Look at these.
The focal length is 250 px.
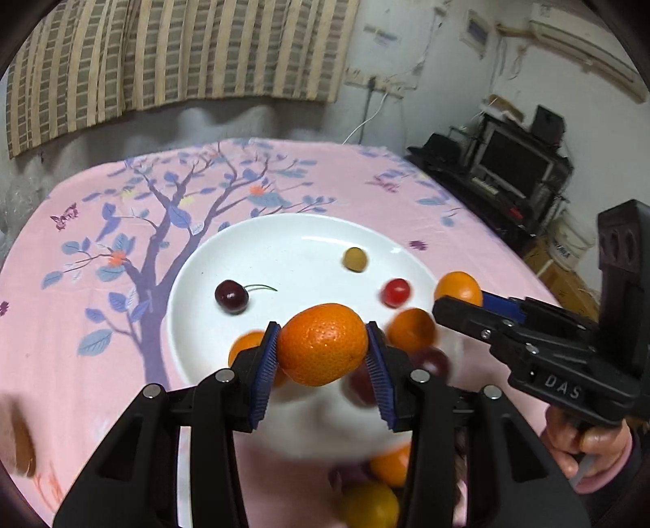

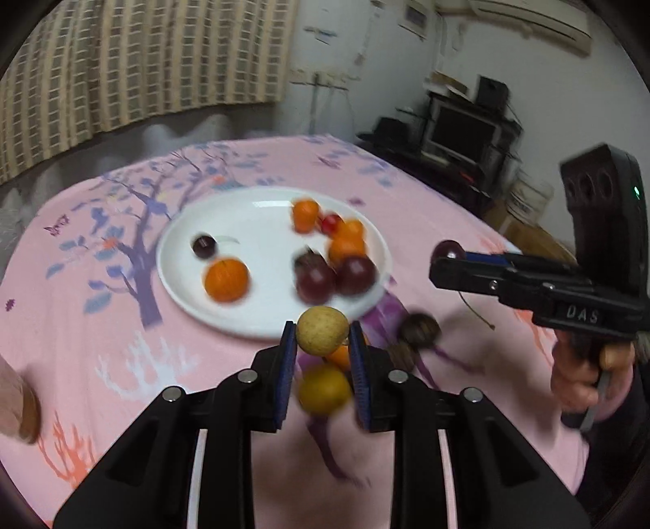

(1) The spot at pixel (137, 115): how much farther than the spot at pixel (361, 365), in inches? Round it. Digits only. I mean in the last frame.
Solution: 19
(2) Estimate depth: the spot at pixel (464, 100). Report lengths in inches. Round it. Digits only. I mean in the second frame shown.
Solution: 40
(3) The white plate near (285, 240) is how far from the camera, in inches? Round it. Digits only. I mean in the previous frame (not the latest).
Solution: 11
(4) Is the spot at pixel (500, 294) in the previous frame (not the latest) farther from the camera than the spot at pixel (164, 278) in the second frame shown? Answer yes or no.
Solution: yes
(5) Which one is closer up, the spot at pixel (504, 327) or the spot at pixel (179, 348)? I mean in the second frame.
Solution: spot at pixel (179, 348)
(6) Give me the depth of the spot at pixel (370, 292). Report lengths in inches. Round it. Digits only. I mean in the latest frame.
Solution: 9
